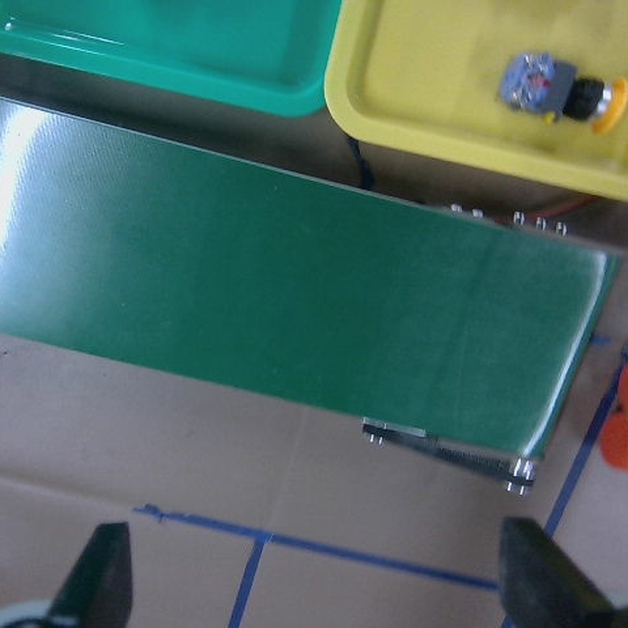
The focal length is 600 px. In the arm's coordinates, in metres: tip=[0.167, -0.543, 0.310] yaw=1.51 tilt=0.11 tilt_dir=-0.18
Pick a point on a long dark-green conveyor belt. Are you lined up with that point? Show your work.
Long dark-green conveyor belt: pixel (7, 216)
Going straight down, the gripper lands at: (291, 330)
Error right in the image ≈ -0.177 m
Error up in the image ≈ 0.077 m
Image right, in the arm's axes = (cos(yaw), sin(yaw)) = (cos(1.51), sin(1.51)) = (0.061, 0.998)
Image up, in the arm's axes = (-sin(yaw), cos(yaw)) = (-0.998, 0.061)
Move = error right · image right + error up · image up = -0.177 · (0.061, 0.998) + 0.077 · (-0.998, 0.061) = (-0.088, -0.172) m
Goal = tip + move = (0.167, -0.543) + (-0.088, -0.172) = (0.079, -0.715) m
Distance to move = √((-0.088)² + (-0.172)²) = 0.193 m
Lined up (within 0.02 m)? 0.193 ≥ 0.02, so no
